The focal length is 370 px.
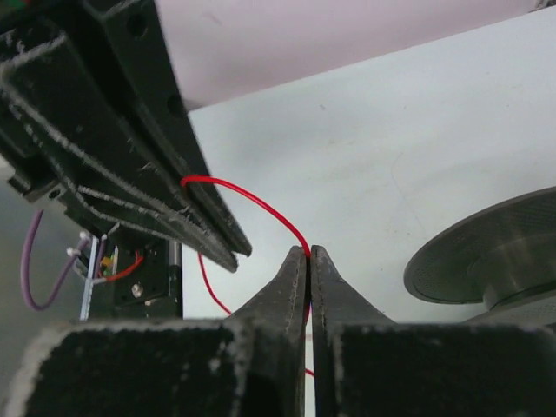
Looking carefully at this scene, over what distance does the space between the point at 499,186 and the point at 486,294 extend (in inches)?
8.58

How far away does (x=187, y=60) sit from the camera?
0.677 metres

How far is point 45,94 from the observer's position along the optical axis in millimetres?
116

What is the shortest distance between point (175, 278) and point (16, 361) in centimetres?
21.4

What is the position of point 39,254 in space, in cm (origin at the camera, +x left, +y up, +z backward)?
(34.9, -6.8, -57.8)

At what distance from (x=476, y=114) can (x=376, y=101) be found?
15.0 centimetres

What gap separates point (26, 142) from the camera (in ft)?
0.473

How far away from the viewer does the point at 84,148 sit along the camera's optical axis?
13.1 centimetres

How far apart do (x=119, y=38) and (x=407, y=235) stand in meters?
0.390

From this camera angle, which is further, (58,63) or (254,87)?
(254,87)

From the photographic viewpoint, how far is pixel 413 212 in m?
0.458

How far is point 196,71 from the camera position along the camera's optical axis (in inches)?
27.43

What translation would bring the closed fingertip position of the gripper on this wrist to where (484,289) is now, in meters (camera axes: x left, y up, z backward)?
(-0.154, -0.048, -0.138)

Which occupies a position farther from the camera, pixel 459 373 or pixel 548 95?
pixel 548 95

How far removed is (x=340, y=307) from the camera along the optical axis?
0.083 meters

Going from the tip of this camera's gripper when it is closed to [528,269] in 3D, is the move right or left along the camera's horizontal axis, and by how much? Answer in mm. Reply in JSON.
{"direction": "right", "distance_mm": 171}

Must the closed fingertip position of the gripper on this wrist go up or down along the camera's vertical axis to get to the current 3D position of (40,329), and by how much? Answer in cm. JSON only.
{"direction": "down", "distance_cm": 13.8}

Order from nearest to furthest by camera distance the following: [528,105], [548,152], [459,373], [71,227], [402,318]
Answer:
[459,373]
[402,318]
[548,152]
[528,105]
[71,227]

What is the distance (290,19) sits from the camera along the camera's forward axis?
63.9cm

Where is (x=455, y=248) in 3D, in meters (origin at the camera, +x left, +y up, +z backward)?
(-0.134, -0.030, -0.271)

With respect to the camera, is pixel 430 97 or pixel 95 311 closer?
pixel 95 311

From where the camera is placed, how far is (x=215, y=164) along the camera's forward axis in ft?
1.945

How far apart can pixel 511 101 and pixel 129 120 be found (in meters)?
0.557

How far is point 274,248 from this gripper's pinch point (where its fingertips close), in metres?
0.334

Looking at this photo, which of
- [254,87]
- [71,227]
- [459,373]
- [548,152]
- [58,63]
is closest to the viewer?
[459,373]

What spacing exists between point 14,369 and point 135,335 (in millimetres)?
569

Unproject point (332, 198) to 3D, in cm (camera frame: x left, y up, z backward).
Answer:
(-7.4, 1.4, -50.1)
